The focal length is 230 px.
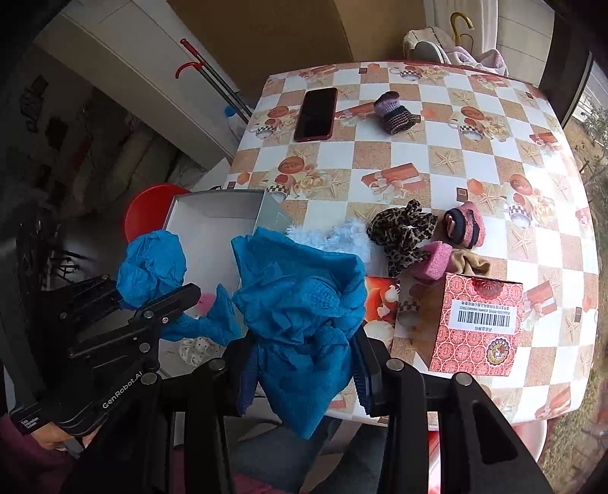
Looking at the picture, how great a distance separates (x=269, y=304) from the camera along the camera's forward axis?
9.8 centimetres

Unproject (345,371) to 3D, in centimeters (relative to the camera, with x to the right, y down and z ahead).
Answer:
(1.7, 4.9, 9.3)

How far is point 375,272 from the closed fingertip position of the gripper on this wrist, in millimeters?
218

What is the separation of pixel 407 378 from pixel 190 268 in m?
0.453

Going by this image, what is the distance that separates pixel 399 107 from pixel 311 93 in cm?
22.6

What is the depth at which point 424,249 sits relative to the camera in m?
0.260

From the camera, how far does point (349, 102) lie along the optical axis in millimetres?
410

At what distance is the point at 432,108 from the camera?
1.128 feet

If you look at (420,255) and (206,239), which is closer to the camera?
(420,255)

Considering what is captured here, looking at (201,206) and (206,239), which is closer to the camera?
(201,206)

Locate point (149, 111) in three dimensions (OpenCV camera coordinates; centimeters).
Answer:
(-73.7, -69.4, 75.1)

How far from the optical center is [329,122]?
0.399m

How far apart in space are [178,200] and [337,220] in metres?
0.287

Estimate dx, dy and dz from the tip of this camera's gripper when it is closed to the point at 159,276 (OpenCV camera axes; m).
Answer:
(-0.103, -0.025, 0.010)

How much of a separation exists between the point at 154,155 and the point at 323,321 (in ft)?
4.993

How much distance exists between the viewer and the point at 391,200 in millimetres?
337

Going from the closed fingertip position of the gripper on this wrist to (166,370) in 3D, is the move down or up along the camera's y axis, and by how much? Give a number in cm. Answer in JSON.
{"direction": "down", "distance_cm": 13.6}

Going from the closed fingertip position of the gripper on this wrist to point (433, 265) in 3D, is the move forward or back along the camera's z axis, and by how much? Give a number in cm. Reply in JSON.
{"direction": "forward", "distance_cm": 10.4}

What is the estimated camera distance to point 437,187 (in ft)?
1.036

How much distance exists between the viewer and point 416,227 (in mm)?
253

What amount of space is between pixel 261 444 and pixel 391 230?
0.422 metres

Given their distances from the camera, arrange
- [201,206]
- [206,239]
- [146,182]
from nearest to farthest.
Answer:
1. [201,206]
2. [206,239]
3. [146,182]

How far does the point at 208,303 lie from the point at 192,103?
39.90 inches

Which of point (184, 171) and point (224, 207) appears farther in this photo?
point (184, 171)

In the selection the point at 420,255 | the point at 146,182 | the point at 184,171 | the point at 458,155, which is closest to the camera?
the point at 420,255

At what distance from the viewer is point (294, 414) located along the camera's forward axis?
3.28 inches

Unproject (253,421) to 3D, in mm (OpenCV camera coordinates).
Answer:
(-243, 742, 866)
